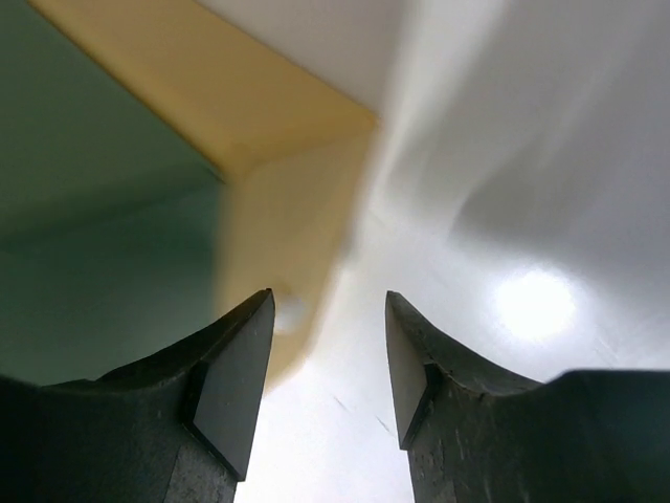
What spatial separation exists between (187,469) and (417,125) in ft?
0.418

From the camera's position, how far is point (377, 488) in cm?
28.1

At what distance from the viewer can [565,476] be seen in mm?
35

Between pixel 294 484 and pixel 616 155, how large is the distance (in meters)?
0.393

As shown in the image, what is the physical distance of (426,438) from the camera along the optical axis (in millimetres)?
78

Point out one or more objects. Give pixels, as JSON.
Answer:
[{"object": "yellow drawer", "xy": [283, 114]}]

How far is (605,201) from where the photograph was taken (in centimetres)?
11.9

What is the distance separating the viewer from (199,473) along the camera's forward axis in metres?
0.077

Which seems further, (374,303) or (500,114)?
(374,303)

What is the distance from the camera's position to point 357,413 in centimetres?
26.0

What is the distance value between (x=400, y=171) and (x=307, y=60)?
2.48 inches

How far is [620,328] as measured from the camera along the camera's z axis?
5.12 inches

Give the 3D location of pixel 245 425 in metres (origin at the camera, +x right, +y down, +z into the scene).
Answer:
(-0.026, 0.047, 0.109)

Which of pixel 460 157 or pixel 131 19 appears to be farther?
pixel 131 19

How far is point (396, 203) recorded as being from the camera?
172 mm

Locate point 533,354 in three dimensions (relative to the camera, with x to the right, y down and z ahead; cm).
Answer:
(7.2, 4.0, 15.5)

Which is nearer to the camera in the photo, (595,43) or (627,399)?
(627,399)

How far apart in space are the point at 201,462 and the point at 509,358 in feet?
0.419
